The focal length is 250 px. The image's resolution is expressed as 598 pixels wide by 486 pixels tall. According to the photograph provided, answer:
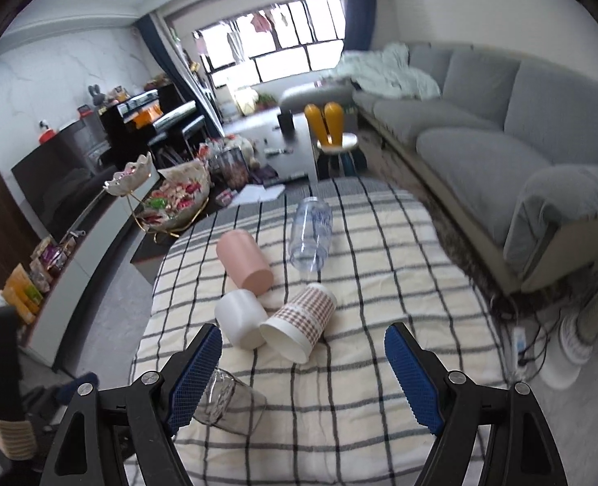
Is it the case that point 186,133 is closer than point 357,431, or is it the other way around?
point 357,431

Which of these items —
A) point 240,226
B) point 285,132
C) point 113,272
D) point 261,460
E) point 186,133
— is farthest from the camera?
point 186,133

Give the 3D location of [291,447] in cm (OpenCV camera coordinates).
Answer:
(-1.0, 23.2, 21.8)

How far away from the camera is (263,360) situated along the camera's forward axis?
0.314m

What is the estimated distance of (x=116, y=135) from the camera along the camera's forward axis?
5.972ft

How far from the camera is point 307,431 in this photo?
23.0 centimetres

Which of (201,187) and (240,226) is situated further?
(201,187)

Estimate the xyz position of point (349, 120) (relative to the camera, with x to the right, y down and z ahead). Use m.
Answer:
(0.473, -1.170, 2.157)

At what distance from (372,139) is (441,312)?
6.531 feet

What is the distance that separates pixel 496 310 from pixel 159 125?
278.9 centimetres

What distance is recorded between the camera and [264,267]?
0.378 m

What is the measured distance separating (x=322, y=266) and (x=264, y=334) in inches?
5.97

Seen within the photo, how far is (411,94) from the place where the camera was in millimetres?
1507

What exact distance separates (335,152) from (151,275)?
1.124 meters

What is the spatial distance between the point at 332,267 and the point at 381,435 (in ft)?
0.877

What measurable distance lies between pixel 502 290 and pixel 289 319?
75.1 centimetres

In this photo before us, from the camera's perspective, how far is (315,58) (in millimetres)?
3698

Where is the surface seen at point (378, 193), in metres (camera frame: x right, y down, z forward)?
(0.172, -0.109, 0.523)

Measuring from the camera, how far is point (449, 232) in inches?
40.85

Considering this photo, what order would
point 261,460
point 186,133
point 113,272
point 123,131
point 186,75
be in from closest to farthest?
point 261,460
point 113,272
point 123,131
point 186,133
point 186,75

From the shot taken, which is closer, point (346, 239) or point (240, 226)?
point (346, 239)

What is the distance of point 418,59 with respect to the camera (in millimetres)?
1664

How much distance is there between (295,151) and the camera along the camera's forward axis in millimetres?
1063
